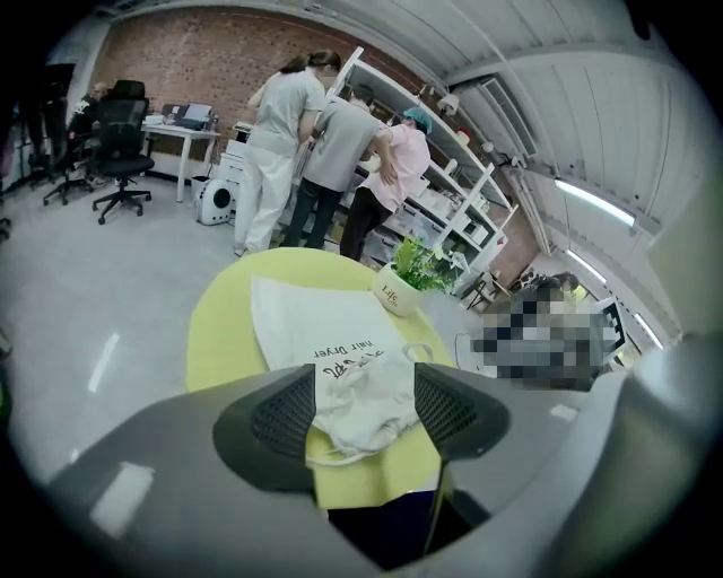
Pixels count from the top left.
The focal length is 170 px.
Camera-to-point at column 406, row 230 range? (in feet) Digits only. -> 6.4
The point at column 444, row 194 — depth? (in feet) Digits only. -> 6.3
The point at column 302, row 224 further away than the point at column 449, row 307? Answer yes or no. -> No
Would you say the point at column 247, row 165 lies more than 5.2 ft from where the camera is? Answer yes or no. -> No
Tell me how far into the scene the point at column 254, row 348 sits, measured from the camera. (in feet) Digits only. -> 0.6
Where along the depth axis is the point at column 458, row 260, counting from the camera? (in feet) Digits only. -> 8.3
